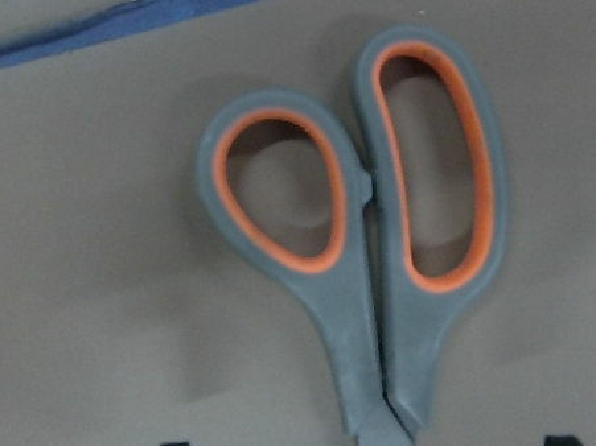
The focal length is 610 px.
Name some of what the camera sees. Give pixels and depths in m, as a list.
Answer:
- scissors [362,326]: 0.158 m

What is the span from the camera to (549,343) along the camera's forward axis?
0.561 ft

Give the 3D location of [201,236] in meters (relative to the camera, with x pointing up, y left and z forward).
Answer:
(-0.004, 0.026, 0.163)

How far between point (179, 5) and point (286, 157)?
4.7 cm

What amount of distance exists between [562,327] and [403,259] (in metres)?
0.054

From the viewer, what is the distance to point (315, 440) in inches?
6.68

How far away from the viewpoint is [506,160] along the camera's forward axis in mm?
166

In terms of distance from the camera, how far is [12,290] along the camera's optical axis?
16.2cm

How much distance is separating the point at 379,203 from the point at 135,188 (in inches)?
2.51

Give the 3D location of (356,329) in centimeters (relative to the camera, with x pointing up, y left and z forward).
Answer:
(-2.8, -1.5, 15.8)

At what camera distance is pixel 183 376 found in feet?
0.545

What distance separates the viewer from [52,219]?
16.1cm

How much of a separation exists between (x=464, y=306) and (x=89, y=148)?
0.106 m

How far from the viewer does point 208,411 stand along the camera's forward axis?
167mm

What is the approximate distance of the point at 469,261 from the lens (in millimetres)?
161
